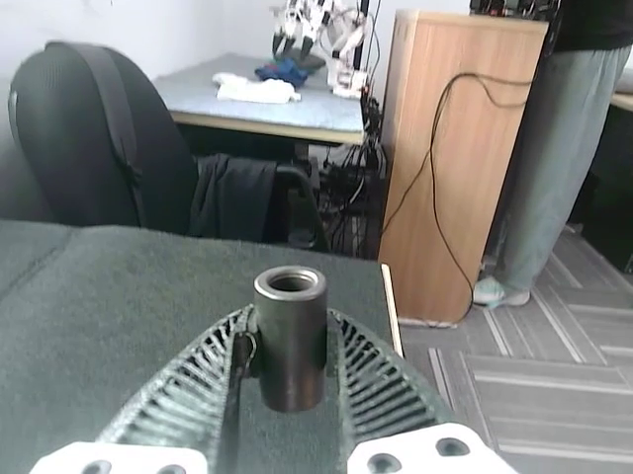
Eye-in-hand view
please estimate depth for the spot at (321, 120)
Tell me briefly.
Roughly 81 cm from the viewpoint.
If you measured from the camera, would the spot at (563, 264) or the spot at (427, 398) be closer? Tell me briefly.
The spot at (427, 398), by the look of it.
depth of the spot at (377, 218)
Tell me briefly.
Close to 117 cm.
